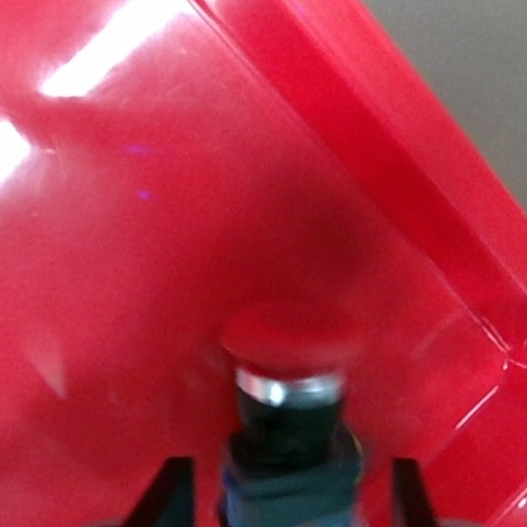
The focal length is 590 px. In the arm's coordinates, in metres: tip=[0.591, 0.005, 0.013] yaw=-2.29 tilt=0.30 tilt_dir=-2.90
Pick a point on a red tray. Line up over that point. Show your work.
Red tray: pixel (130, 120)
Spot straight below the gripper: (291, 487)
Error right in the picture ≈ -0.034 m
Error up in the picture ≈ 0.101 m
Picture right, in the arm's axes = (cos(yaw), sin(yaw)) = (cos(-2.29), sin(-2.29)) = (-0.659, -0.752)
Picture up, in the arm's axes = (-sin(yaw), cos(yaw)) = (0.752, -0.659)
Move = error right · picture right + error up · picture up = -0.034 · (-0.659, -0.752) + 0.101 · (0.752, -0.659) = (0.098, -0.041) m
Goal = tip + move = (0.591, 0.005) + (0.098, -0.041) = (0.689, -0.036) m
Distance to move = √(0.098² + (-0.041)²) = 0.106 m
Lined up already (within 0.02 m)? 0.106 ≥ 0.02, so no
